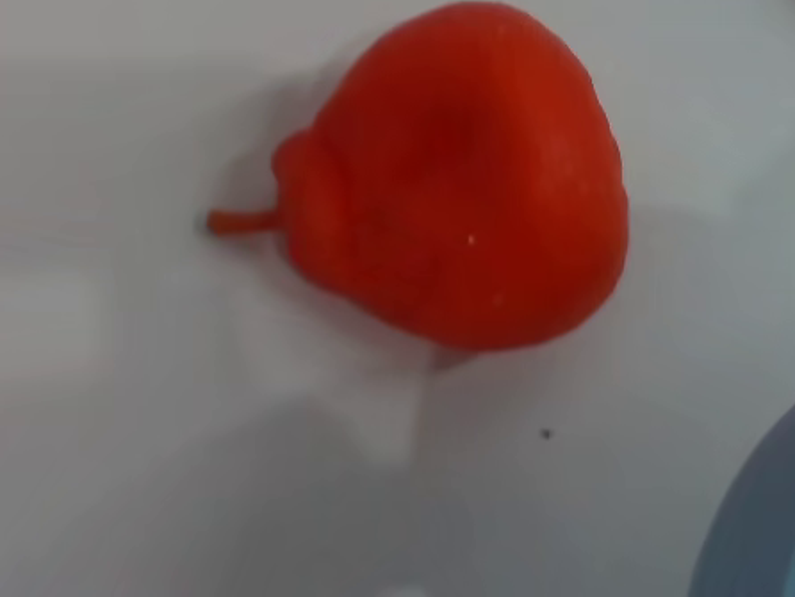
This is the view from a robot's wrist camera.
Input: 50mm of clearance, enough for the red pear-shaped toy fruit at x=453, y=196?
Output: No
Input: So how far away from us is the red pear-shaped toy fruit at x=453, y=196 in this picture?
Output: Approximately 240mm
